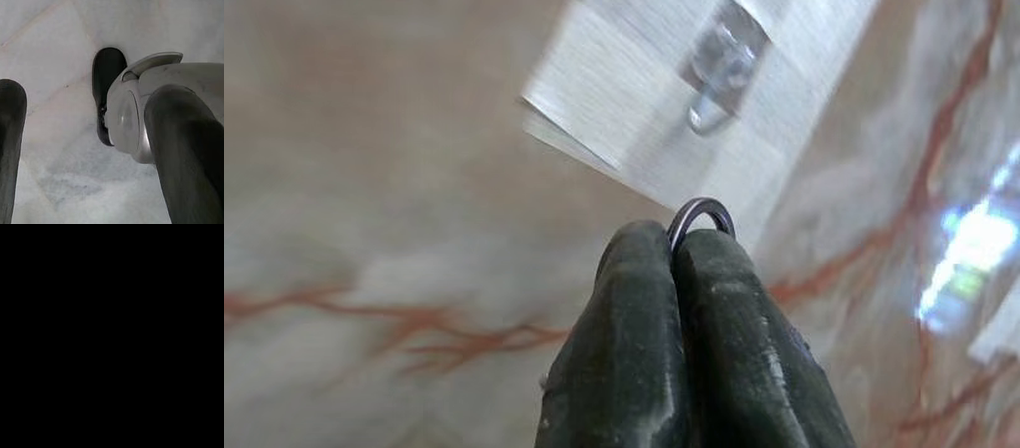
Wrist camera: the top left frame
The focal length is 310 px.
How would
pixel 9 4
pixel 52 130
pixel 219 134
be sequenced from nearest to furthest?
pixel 219 134 → pixel 9 4 → pixel 52 130

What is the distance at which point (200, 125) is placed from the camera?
0.263 feet

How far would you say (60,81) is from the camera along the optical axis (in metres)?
0.61

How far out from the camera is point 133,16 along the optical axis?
1.967 feet

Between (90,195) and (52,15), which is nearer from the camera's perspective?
(52,15)

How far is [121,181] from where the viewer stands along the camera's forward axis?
0.67 meters

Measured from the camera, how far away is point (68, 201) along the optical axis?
66.7 cm

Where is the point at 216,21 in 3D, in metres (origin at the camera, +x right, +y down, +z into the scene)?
(0.201, -0.176, 0.618)

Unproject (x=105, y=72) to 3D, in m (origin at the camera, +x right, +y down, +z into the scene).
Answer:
(-0.014, -0.077, 0.590)

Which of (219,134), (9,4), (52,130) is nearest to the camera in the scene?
(219,134)

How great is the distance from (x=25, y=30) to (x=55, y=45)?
0.223ft

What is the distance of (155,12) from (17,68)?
294 millimetres

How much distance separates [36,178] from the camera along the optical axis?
0.65m

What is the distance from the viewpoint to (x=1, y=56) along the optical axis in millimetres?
595

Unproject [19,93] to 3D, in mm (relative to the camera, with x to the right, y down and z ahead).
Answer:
(-31, -6, 98)

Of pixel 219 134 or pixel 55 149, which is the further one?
pixel 55 149

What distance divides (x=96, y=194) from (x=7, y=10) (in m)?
0.42

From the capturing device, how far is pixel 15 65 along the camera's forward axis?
23.63 inches

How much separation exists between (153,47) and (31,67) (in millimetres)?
247

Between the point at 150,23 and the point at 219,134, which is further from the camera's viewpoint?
the point at 150,23

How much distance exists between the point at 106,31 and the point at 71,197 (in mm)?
356

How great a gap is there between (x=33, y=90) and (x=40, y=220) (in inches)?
11.35

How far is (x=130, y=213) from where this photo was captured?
68.0 centimetres
